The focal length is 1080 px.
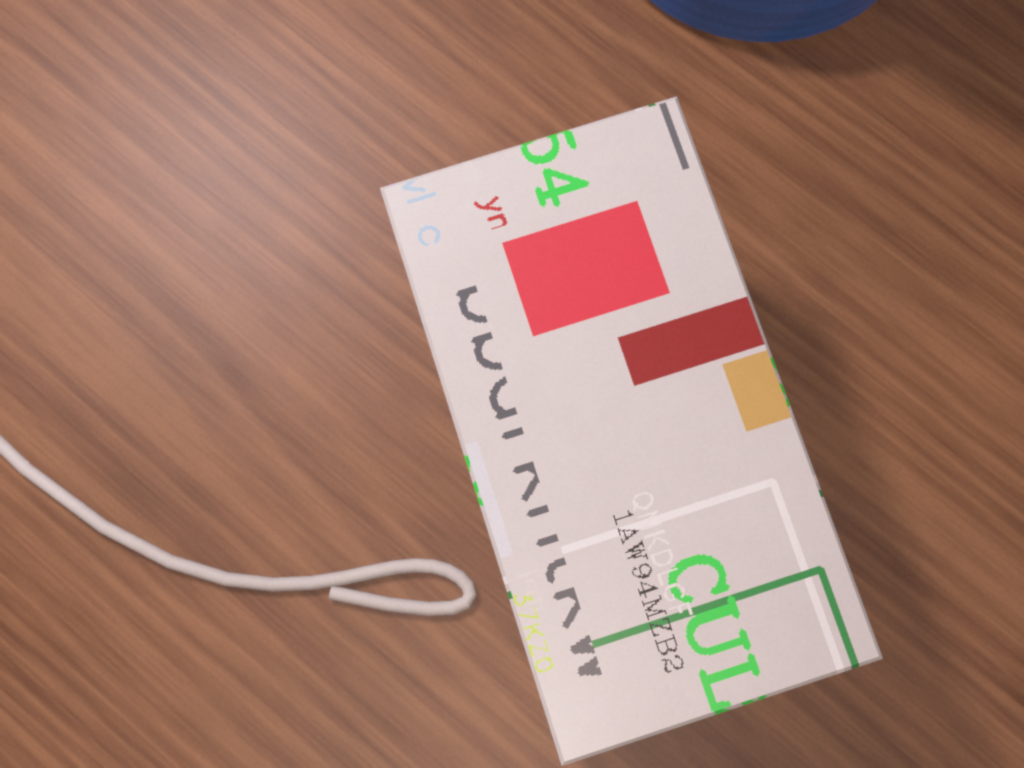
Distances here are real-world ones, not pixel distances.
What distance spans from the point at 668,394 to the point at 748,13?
0.13 metres

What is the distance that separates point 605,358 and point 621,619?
5.4cm

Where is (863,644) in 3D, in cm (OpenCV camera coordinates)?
(7.0, 5.2, 21.6)

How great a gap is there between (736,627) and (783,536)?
2.1cm

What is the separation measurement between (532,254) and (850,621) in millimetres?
99

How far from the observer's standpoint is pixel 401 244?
0.23 metres

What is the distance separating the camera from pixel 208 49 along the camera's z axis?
319mm

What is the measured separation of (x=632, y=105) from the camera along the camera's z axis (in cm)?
31.5

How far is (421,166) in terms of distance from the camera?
313 millimetres

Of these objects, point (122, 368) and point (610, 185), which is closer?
point (610, 185)

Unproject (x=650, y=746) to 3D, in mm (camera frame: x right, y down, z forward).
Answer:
(37, 96, 286)

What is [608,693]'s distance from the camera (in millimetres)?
215

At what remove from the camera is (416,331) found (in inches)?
12.00

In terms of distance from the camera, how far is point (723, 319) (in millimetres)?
227

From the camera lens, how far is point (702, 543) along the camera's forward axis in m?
0.22

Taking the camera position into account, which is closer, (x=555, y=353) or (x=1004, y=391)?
(x=555, y=353)

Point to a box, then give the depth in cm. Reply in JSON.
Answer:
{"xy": [626, 431], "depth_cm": 22.4}

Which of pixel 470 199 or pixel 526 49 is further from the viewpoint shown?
pixel 526 49
